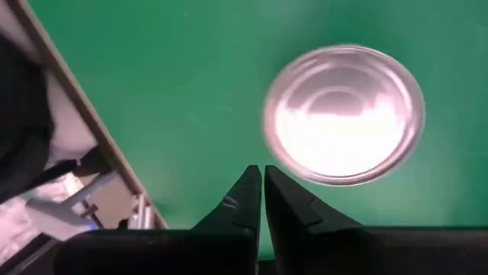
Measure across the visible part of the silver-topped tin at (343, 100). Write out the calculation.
Real span ≈ 8.5 cm
Opposite edges: (343, 46), (343, 186)
Span in pixels = 186 - 46 = 140 px
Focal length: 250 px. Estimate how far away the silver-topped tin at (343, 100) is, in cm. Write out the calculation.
Depth = focal length × real span / span in pixels = 250 × 8.5 / 140 = 15.2 cm
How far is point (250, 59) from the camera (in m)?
0.178
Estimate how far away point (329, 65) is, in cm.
13.3
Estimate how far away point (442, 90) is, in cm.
14.7
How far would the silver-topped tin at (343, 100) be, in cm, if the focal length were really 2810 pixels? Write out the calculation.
Depth = focal length × real span / span in pixels = 2810 × 8.5 / 140 = 170.6 cm
